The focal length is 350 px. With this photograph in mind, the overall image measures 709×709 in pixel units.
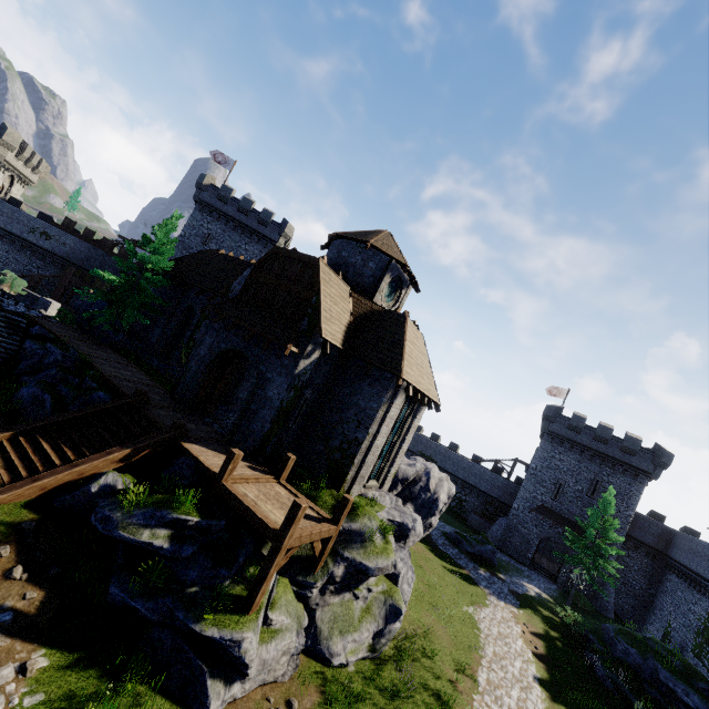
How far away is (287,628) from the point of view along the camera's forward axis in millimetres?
10695

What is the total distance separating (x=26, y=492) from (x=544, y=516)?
4302 cm

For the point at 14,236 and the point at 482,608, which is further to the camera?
the point at 14,236

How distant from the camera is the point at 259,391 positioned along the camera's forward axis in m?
15.2

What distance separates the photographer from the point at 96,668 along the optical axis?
8156mm

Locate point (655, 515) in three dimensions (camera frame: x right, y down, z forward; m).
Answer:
(33.67, 18.05, 39.69)

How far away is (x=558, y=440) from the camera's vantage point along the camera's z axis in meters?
40.1

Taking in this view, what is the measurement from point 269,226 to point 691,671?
161ft

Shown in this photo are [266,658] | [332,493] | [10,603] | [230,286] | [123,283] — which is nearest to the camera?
[10,603]

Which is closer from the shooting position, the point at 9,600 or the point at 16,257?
the point at 9,600

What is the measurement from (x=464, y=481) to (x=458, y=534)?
15114 millimetres

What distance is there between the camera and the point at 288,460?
14.0 meters

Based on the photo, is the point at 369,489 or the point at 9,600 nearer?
the point at 9,600

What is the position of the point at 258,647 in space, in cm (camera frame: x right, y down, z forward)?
(-265, 810, 980)

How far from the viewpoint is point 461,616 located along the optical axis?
63.3ft

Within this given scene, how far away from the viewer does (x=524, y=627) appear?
73.7ft

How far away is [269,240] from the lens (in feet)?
140

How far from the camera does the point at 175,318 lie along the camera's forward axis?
24.3m

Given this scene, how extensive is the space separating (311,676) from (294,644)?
1.18 metres

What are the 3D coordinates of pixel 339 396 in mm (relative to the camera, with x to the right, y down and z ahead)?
(-714, 1983, 16922)

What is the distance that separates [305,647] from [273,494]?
4.94m

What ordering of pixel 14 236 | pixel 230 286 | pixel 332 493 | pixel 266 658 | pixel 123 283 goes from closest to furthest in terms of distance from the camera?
pixel 266 658
pixel 332 493
pixel 230 286
pixel 123 283
pixel 14 236

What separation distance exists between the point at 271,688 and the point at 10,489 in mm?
9054
